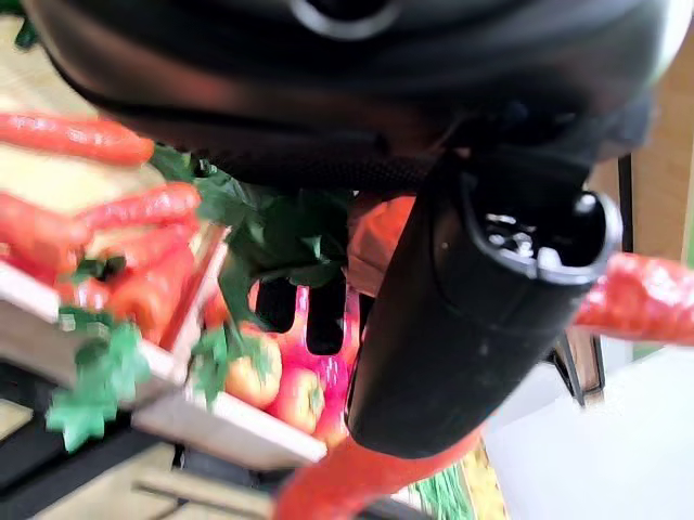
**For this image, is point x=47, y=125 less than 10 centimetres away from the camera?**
no

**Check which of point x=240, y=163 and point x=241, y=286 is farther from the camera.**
point x=241, y=286

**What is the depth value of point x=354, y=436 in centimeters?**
9.2 centimetres

